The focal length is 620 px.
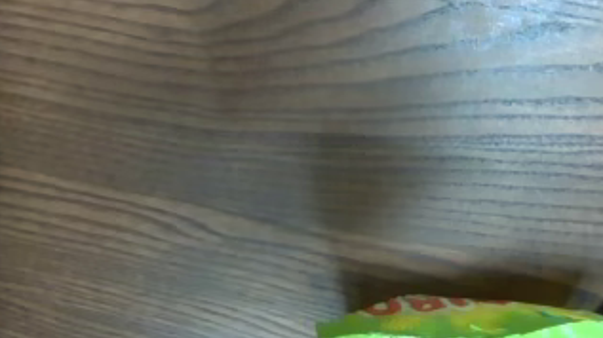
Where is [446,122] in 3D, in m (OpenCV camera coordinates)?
(0.070, -0.023, 0.297)

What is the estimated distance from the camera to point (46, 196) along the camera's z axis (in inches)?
13.14

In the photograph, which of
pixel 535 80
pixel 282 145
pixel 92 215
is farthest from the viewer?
pixel 92 215

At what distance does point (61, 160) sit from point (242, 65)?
111mm

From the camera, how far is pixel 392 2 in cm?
28.7

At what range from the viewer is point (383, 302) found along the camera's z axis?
0.323m

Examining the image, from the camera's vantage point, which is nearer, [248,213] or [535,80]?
[535,80]

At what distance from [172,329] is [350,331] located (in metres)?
0.121

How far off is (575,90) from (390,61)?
0.087 meters

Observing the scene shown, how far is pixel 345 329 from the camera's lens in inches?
10.45

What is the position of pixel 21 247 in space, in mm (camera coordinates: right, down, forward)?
(-153, 43, 343)

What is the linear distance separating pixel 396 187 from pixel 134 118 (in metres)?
0.138

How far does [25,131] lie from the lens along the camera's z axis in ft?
1.072

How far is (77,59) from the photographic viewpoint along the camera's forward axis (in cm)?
31.4

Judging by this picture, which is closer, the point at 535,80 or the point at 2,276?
the point at 535,80

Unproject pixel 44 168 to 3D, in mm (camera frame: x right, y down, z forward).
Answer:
(-137, -1, 330)

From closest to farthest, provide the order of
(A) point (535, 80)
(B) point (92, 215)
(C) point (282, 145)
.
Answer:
(A) point (535, 80), (C) point (282, 145), (B) point (92, 215)

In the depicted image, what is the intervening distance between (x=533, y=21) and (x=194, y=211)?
191 mm

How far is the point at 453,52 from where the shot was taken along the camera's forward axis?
0.948 ft

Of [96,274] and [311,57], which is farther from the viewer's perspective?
[96,274]

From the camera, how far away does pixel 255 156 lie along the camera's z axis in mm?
313

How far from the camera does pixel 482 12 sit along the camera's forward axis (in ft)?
0.928

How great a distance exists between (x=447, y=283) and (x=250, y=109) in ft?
0.434
